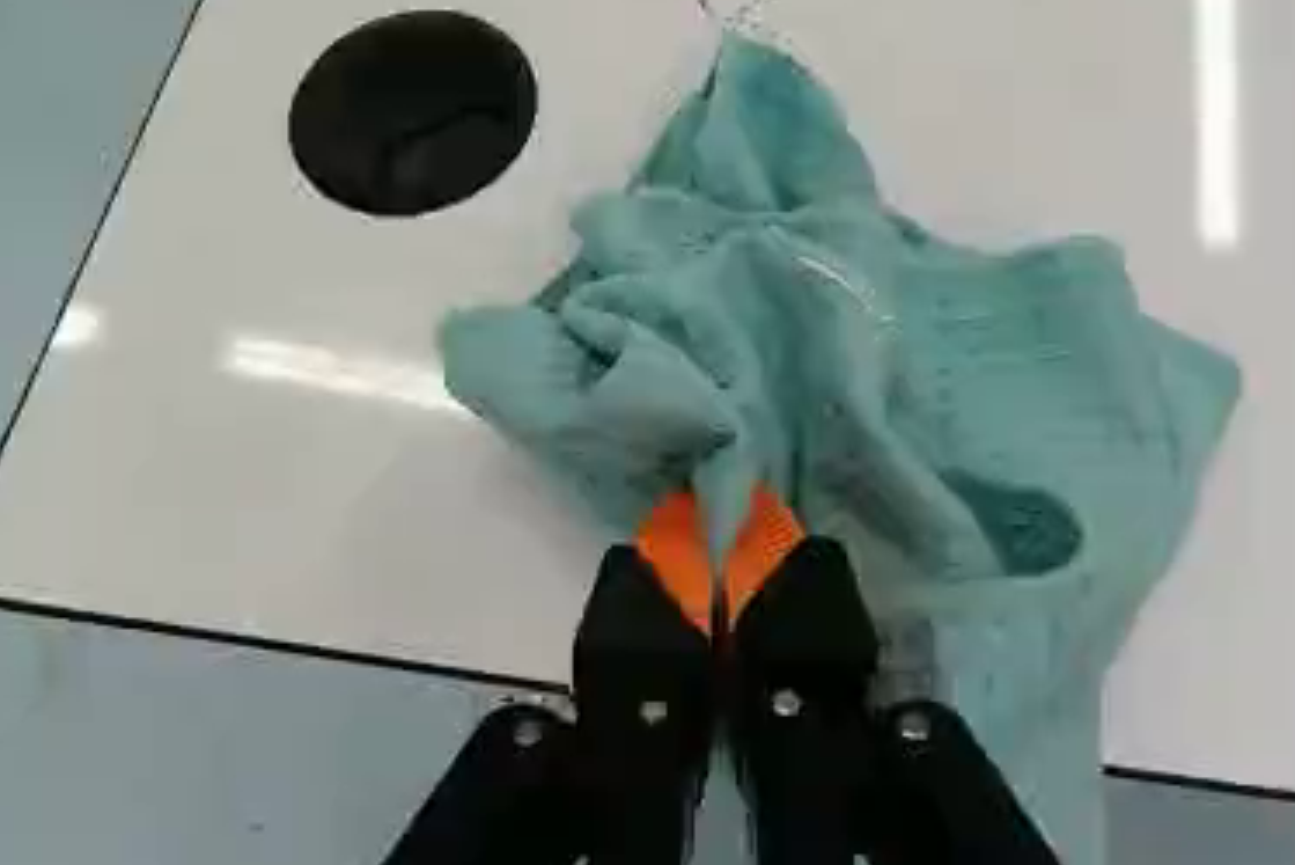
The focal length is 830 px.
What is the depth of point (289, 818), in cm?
90.6
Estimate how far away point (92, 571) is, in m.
0.245
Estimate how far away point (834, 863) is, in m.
0.104
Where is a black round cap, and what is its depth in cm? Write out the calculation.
Location: (411, 112)
Edges: (289, 114), (536, 114)
Apparent size = 536 - 289 = 247 px
Physical size ≈ 8.9 cm
Depth = focal length · physical size / apparent size = 830 · 8.9 / 247 = 29.9 cm
